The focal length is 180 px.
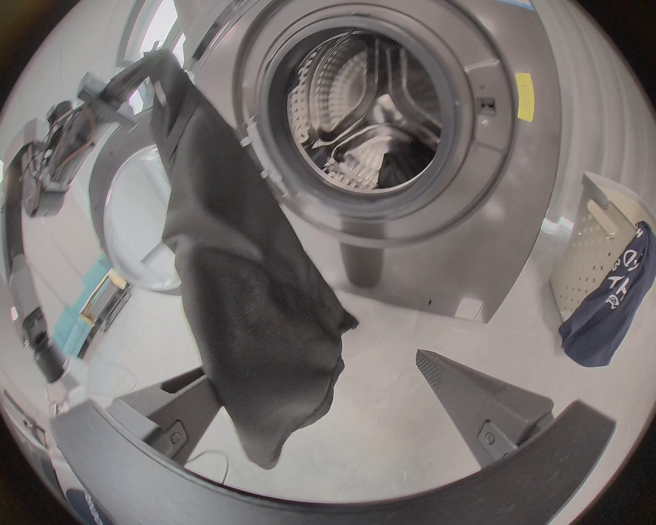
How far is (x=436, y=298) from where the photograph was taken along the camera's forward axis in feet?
1.186

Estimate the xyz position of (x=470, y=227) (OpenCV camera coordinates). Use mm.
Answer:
(209, -51, 217)

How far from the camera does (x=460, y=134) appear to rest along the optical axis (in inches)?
5.86

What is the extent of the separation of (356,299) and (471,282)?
0.333 metres

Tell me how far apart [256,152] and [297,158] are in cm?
9.0

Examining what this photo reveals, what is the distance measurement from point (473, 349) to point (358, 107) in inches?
27.09

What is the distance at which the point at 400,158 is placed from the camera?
37.4 cm

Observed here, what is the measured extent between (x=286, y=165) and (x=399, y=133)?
0.323 m

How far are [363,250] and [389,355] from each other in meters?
0.268

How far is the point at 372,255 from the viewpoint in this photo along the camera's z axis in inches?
14.68

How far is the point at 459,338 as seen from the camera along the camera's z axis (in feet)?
1.174

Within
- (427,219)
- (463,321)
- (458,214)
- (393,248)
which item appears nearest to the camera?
(458,214)

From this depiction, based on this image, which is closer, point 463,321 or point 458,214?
point 458,214

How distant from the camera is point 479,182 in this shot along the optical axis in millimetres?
173

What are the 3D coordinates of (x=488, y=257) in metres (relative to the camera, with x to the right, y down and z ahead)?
(0.259, -0.007, 0.229)

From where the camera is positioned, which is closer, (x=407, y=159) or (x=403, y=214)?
(x=403, y=214)

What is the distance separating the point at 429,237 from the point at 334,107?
478mm

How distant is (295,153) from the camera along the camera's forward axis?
33.6 centimetres

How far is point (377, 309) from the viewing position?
0.499 meters

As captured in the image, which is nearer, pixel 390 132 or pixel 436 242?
pixel 436 242

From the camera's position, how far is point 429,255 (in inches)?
11.56

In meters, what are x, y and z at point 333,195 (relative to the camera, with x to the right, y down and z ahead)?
(0.010, -0.136, 0.351)

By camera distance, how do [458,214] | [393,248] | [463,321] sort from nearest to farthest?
[458,214], [393,248], [463,321]
